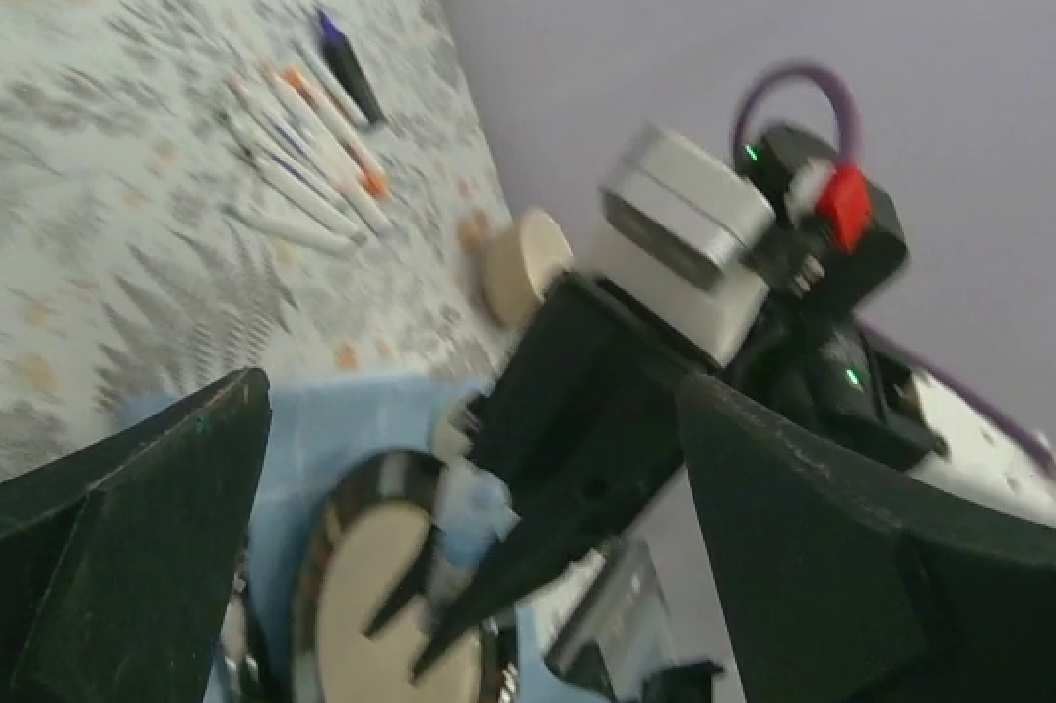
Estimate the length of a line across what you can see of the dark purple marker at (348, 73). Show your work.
True size ≈ 9.6 cm
Edge pixels: (317, 11), (374, 125)
Apparent size = sqrt((374 - 317)^2 + (125 - 11)^2) = 127 px
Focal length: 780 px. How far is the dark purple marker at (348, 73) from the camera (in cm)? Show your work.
Distance from the camera = focal length * true size / apparent size = 780 * 9.6 / 127 = 59.0 cm
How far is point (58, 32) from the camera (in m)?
0.389
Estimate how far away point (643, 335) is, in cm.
24.1
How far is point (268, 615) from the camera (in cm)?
38.8
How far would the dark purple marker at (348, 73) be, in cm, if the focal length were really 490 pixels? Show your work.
Distance from the camera = focal length * true size / apparent size = 490 * 9.6 / 127 = 37.0 cm
